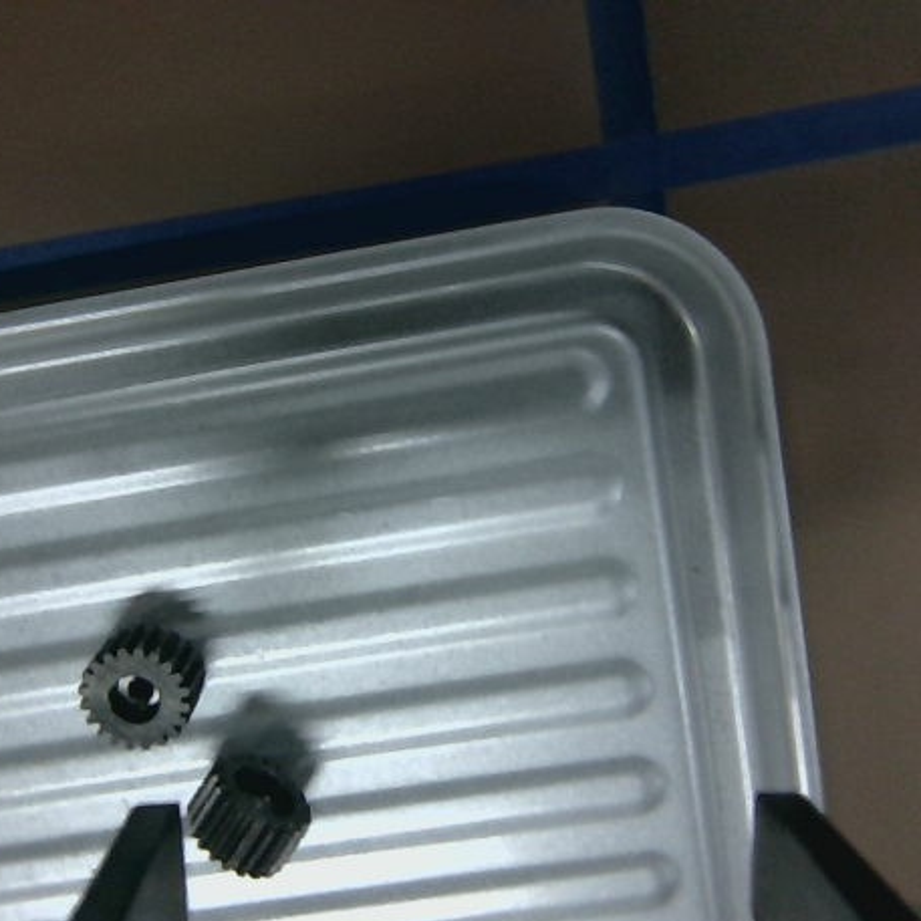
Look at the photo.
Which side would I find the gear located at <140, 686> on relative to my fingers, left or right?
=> Left.
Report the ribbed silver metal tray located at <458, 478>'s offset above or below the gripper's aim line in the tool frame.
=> 2.2in up.
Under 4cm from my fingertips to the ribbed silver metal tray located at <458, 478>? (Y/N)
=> N.
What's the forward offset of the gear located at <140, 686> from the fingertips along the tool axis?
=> 0.8in.
